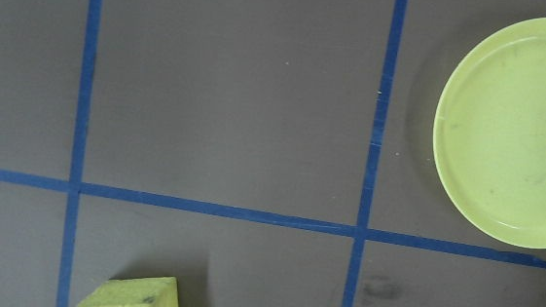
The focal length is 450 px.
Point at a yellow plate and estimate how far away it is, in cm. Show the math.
Position in the image: (528, 130)
Opposite edges: (527, 20), (527, 247)
Size in pixels = 247 - 20 = 227 px
Actual size: about 18.3 cm
Depth = focal length * actual size / size in pixels = 450 * 18.3 / 227 = 36.3 cm
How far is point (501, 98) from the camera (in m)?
0.368
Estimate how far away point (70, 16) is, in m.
0.358
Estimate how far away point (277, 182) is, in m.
0.378
